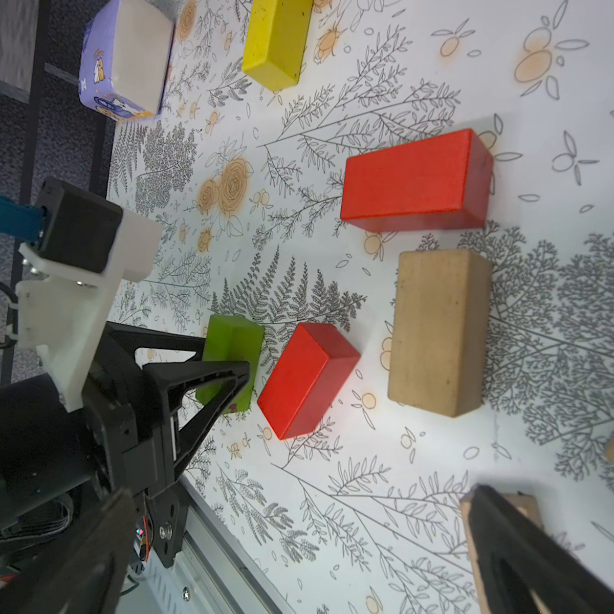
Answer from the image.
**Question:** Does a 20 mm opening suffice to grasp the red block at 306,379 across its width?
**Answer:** No.

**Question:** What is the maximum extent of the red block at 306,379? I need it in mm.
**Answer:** 64 mm.

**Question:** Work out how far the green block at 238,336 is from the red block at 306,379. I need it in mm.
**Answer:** 72 mm.

